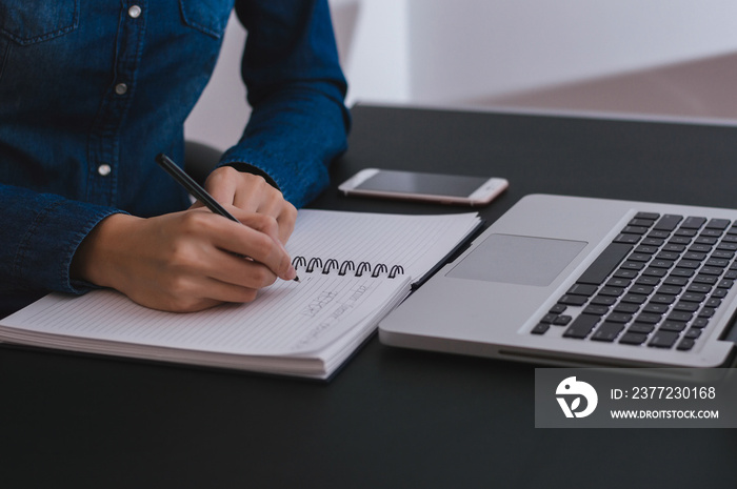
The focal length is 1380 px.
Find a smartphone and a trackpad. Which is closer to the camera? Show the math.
Smartphone: at (424, 187), depth: about 122.2 cm
Trackpad: at (518, 260), depth: about 101.9 cm
Comparison: 101.9 < 122.2
Answer: trackpad
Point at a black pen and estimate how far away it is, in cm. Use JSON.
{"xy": [195, 188], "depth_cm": 99.5}
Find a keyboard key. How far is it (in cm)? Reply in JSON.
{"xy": [605, 264], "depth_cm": 99.3}
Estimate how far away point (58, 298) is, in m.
1.02
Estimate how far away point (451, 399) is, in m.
0.88
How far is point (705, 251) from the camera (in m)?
1.00
